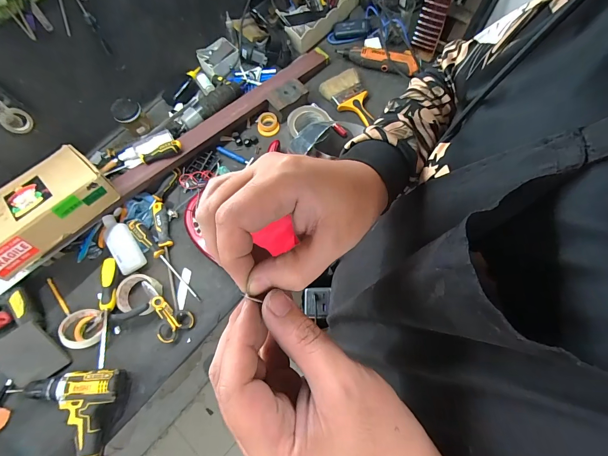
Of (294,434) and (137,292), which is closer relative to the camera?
(294,434)

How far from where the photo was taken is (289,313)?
7.38 inches

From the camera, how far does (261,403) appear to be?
0.525 ft

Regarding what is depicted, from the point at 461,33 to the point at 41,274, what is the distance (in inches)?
49.84

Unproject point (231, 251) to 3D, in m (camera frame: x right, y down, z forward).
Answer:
(-0.043, 0.014, 0.183)

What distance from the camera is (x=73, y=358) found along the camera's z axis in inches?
26.75

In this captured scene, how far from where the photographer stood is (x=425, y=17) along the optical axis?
32.96 inches

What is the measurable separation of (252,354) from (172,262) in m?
0.646

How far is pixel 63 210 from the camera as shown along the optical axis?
2.064 feet

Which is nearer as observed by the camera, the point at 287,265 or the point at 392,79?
the point at 287,265

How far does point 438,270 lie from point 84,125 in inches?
37.39

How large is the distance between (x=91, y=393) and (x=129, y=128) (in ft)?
2.153

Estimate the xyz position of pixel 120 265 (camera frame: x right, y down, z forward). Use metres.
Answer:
(-0.432, 0.087, 0.727)

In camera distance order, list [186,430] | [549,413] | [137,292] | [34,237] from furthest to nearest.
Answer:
[186,430] → [137,292] → [34,237] → [549,413]

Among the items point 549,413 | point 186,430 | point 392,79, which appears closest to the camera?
point 549,413

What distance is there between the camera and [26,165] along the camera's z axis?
2.435 ft

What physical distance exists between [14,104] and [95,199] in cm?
26.5

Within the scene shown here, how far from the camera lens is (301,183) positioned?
0.617 feet

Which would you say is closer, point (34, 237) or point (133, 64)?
point (34, 237)

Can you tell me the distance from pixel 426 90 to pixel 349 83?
0.599 meters

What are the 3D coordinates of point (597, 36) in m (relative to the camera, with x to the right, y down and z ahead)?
(0.175, -0.115, 0.184)

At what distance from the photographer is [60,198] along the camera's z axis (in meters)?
0.629

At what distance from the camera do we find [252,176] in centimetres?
19.5
